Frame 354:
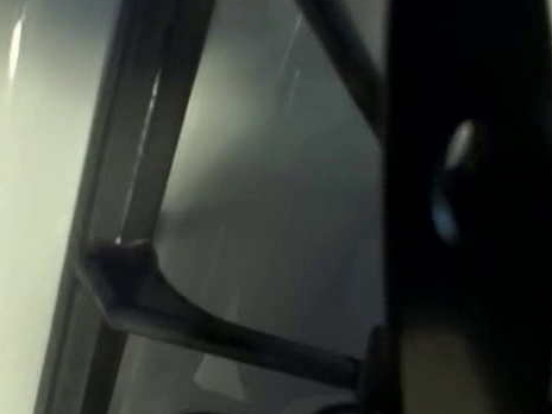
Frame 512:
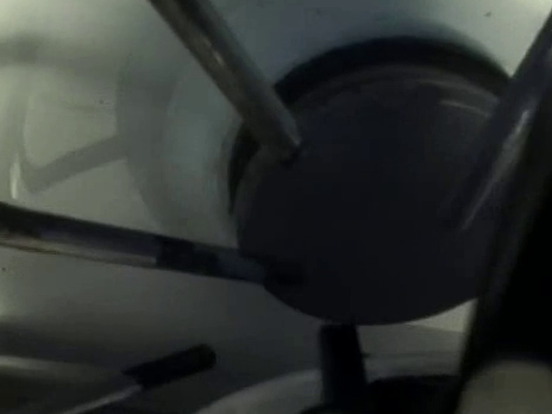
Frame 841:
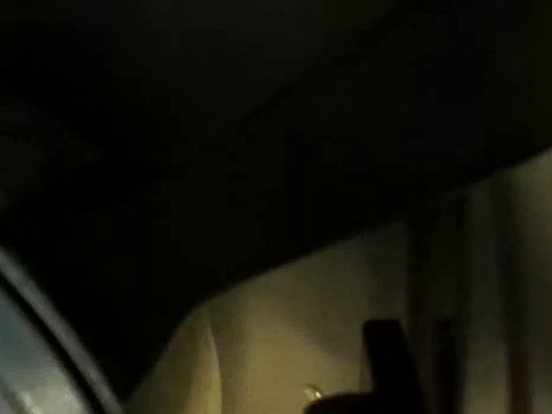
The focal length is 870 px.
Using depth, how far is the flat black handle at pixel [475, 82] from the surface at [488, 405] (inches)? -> 2.3 inches.
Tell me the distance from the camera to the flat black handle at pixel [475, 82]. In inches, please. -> 3.9 inches.
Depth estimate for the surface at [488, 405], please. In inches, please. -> 5.3 inches.
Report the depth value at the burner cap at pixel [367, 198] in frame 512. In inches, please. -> 7.9 inches.
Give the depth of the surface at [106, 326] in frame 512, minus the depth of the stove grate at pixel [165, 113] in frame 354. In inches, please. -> 2.0 inches.
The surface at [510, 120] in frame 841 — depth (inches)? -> 3.9 inches.
